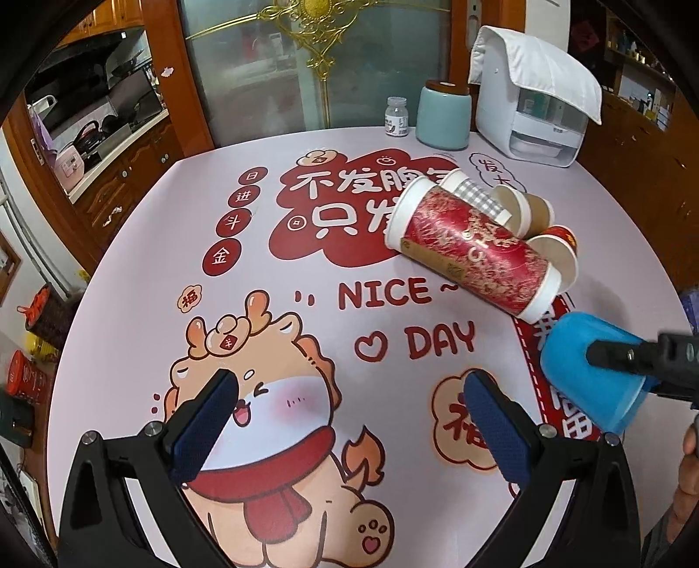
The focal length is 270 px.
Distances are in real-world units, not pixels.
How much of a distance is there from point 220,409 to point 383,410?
0.15 m

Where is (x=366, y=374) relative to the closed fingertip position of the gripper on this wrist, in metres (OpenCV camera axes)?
(0.017, 0.032, 0.093)

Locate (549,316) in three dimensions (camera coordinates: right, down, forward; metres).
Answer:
(0.229, 0.023, 0.241)

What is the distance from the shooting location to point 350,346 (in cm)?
24.0

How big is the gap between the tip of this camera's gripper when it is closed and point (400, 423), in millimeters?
105

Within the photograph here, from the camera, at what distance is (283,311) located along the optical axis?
0.27 m

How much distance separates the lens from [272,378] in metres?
0.23

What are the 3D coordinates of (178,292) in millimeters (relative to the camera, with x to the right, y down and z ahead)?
(-211, -5, 288)

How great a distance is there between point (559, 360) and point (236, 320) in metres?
0.31

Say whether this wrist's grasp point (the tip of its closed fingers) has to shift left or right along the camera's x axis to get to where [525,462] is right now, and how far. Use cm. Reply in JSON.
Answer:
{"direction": "right", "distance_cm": 5.3}

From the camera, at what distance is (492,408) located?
0.08 m

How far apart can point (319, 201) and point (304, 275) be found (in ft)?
0.45

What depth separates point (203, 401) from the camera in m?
0.08

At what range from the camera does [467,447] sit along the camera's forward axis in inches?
7.06

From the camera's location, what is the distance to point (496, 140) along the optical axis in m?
0.45

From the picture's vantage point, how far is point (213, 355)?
239 millimetres

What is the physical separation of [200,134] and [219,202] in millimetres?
331

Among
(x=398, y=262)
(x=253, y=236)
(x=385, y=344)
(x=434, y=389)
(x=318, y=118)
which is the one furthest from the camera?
(x=318, y=118)

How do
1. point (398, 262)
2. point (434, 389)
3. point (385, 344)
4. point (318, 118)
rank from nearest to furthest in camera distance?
point (434, 389) < point (385, 344) < point (398, 262) < point (318, 118)

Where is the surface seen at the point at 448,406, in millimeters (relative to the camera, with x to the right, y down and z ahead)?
(85, 93, 201)

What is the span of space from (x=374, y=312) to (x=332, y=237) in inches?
4.52

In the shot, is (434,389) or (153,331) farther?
(153,331)

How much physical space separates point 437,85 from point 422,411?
0.53 metres

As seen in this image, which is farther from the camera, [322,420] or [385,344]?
[385,344]

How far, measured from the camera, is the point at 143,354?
0.24 m

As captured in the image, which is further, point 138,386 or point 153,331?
point 153,331

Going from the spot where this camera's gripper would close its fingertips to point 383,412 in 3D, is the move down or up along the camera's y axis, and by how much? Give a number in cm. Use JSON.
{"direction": "down", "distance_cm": 6.0}
